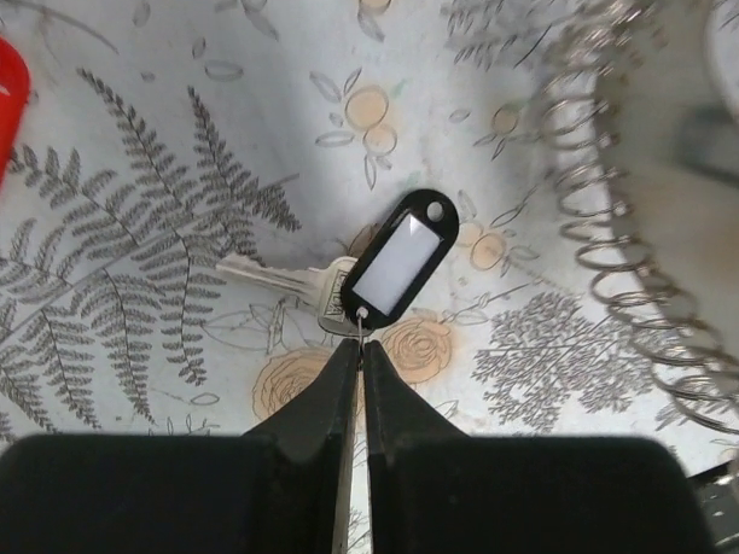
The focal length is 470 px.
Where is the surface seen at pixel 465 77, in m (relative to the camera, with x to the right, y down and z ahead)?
(0.028, -0.059, 0.139)

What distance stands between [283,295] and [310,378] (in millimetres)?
33

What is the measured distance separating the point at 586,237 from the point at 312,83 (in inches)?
4.06

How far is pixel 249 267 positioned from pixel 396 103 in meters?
0.07

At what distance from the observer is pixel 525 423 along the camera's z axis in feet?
0.60

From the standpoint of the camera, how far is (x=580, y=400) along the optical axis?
0.18m

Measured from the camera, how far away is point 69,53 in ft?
0.41

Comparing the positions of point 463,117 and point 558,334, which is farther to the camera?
point 558,334

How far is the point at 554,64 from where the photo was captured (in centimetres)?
14.1

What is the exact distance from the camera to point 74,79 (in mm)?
126

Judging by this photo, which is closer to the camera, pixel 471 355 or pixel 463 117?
pixel 463 117

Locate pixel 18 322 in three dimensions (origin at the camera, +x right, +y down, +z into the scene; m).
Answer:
(-0.109, 0.014, 0.144)

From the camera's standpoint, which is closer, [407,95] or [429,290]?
[407,95]

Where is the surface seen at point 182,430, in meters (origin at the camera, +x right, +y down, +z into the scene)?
(-0.066, 0.054, 0.164)

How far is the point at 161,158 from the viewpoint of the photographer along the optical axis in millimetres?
135

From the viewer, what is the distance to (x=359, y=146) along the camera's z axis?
141 millimetres

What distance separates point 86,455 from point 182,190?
11.8 cm

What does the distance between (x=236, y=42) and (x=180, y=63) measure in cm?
1.6

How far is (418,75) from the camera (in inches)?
5.40

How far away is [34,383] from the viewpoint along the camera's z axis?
5.94 inches

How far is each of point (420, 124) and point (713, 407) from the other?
0.17 m
